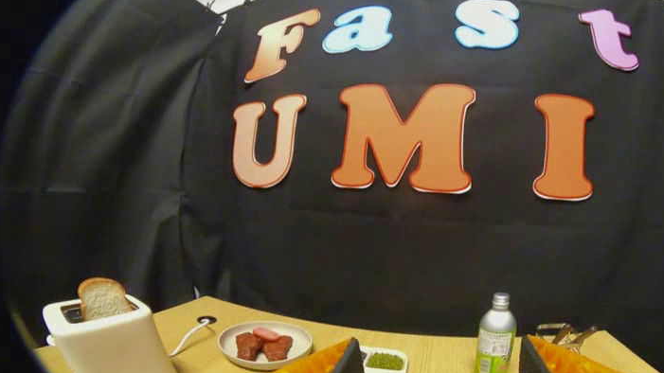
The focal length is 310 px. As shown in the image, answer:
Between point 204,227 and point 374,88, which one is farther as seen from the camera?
point 204,227

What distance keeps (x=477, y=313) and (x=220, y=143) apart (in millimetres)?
1084

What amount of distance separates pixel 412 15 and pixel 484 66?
13.54 inches

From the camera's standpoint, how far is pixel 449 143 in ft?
2.444

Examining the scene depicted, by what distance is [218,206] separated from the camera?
1112mm

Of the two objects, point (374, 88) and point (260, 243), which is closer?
point (374, 88)

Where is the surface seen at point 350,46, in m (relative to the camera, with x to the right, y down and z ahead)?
(0.023, -0.527, 0.943)

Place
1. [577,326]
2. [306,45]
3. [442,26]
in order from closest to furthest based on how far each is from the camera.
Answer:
[577,326] < [442,26] < [306,45]

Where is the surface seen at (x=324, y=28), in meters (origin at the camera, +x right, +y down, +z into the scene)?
(-0.082, -0.652, 1.011)

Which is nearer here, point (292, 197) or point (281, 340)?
point (281, 340)

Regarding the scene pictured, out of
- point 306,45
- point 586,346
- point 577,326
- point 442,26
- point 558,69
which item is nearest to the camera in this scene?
point 586,346

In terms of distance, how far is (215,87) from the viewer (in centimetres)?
121.9

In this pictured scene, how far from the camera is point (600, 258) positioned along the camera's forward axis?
0.539 meters

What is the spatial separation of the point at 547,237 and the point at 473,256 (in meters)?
0.198

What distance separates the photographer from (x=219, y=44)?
4.245 feet

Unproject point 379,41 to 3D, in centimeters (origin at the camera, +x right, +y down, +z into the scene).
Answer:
(10.9, -53.7, 90.0)

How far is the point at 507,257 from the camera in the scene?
0.650 m

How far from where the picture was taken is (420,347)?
1.758 ft

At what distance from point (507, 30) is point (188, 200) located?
1.308m

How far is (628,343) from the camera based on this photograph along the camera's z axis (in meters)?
0.445

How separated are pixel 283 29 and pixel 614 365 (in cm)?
155.3

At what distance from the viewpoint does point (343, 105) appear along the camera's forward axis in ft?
2.984

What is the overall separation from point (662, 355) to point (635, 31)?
1.252 m
